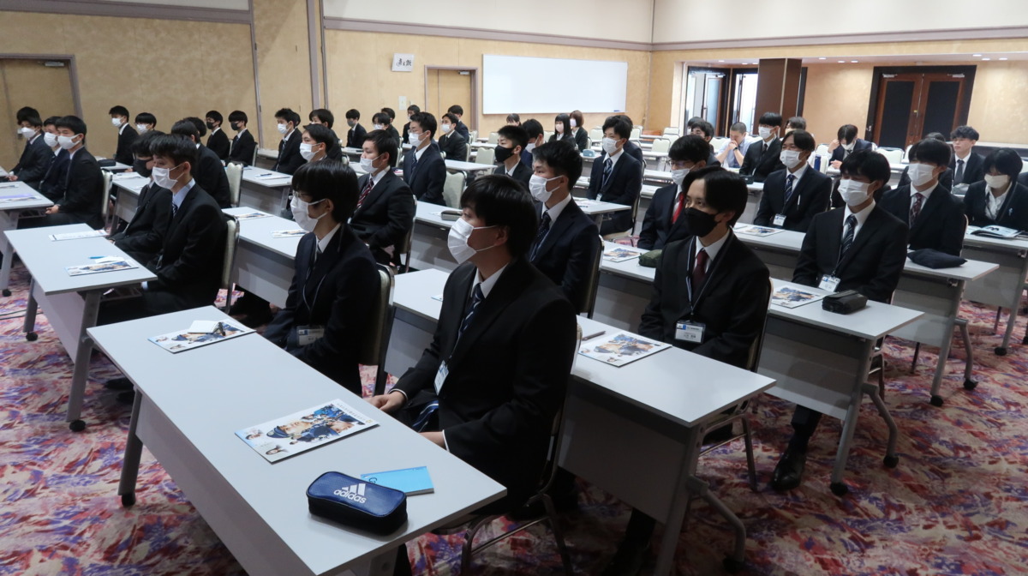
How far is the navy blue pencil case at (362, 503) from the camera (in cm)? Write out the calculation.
Opposite edges: (307, 488), (407, 519)
Physical size ≈ 21.9 cm
Size in pixels = √((407 - 307)² + (519 - 488)²) = 105 px
Focal length ≈ 680 px
Depth = focal length × physical size / size in pixels = 680 × 21.9 / 105 = 141.8 cm
